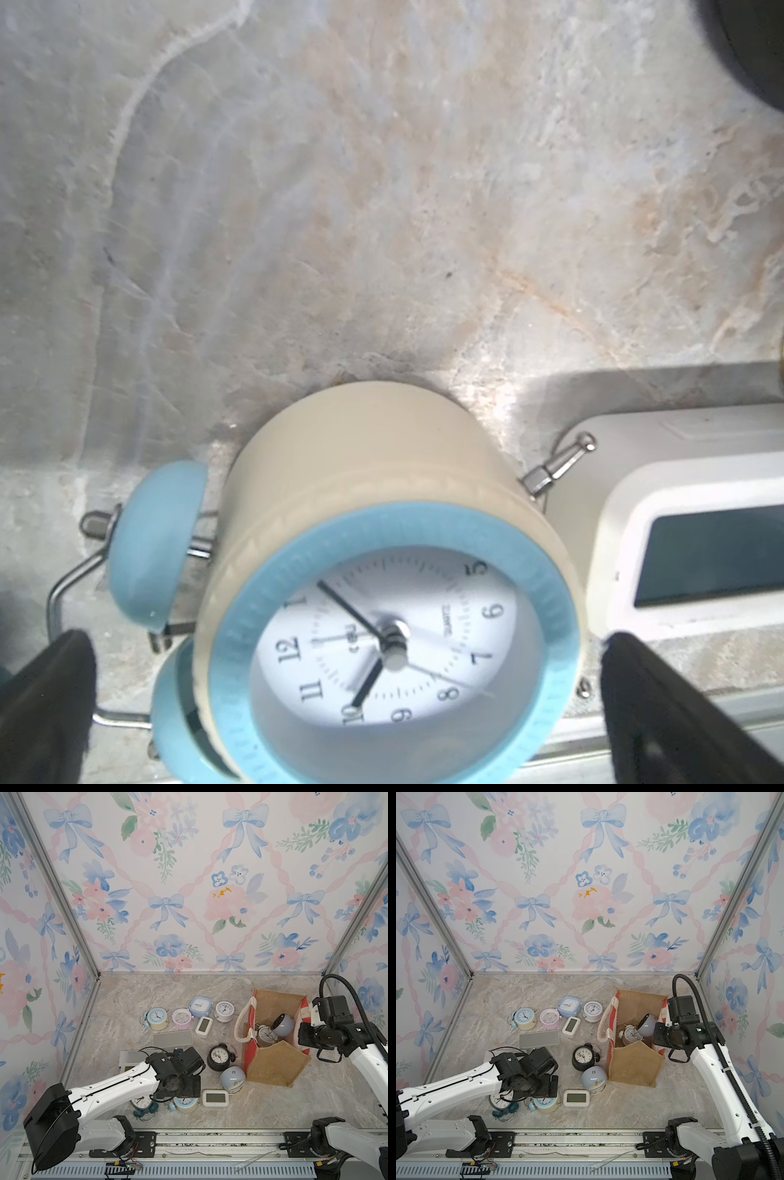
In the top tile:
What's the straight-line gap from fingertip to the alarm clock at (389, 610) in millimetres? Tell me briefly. About 16 millimetres from the alarm clock at (389, 610).
